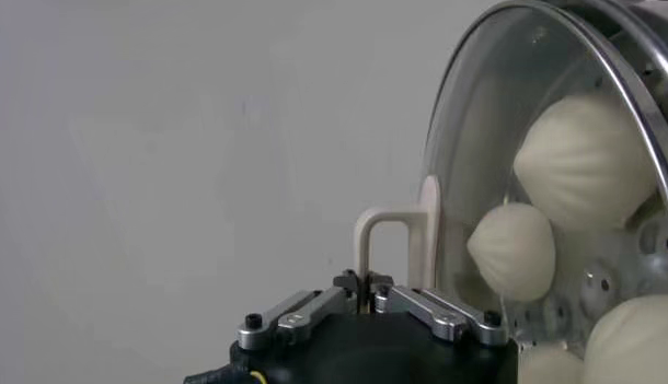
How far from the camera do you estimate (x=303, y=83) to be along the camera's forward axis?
0.524 meters

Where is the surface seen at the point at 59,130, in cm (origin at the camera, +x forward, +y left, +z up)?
(55.0, 41.5, 9.3)

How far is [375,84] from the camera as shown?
1.709ft

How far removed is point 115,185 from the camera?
1.823ft

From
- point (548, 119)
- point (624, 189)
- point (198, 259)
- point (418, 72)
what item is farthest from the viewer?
point (198, 259)

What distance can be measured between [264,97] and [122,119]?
21.8 centimetres

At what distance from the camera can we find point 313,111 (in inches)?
20.82

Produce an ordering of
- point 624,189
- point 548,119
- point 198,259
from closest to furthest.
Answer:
point 624,189, point 548,119, point 198,259

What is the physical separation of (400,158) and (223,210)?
10.95 inches

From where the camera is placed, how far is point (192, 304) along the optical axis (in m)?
0.573

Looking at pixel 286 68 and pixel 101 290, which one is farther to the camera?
pixel 101 290

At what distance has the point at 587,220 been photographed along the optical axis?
22.9 cm

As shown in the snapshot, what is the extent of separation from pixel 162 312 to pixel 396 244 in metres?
0.388

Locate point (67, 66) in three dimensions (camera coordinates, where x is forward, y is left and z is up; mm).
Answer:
(537, 394, 186)

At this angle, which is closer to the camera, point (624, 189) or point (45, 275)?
point (624, 189)

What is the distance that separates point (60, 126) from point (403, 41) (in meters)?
0.527

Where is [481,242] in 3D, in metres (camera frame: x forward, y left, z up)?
(0.280, -0.116, -0.040)

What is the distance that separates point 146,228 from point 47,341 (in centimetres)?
25.8

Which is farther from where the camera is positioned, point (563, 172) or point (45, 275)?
point (45, 275)

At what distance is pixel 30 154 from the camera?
0.557 m

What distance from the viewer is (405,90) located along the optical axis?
520 mm

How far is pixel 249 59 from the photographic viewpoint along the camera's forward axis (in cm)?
52.3

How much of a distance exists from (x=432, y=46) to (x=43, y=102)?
1.909 feet
